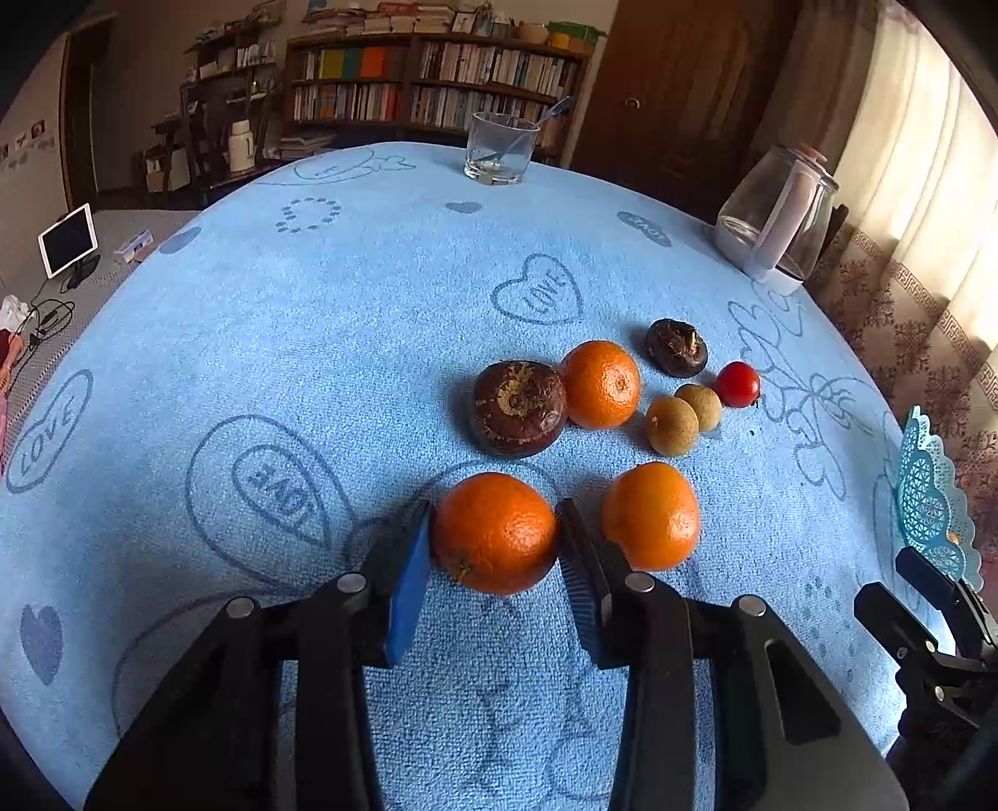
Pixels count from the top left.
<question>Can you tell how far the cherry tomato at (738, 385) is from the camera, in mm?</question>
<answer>199mm</answer>
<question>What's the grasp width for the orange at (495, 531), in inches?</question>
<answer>1.4in</answer>
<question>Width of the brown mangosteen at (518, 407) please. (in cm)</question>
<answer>3.6cm</answer>
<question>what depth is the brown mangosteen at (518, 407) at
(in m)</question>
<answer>0.146m</answer>
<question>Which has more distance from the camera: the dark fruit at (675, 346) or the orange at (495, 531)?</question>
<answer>The dark fruit</answer>
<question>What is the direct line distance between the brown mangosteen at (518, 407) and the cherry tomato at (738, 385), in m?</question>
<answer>0.149m</answer>
